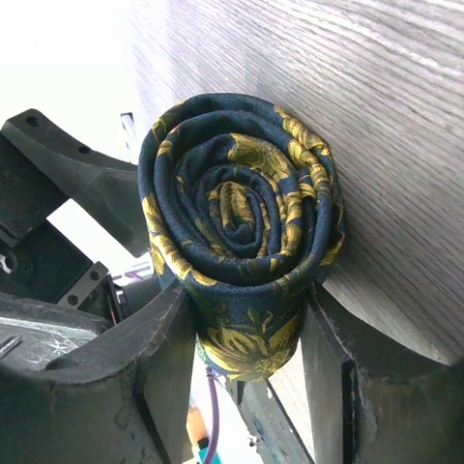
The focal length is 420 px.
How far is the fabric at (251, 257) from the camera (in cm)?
14.7
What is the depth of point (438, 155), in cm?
9.4
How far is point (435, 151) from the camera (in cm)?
9.5
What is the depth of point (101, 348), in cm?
8.3
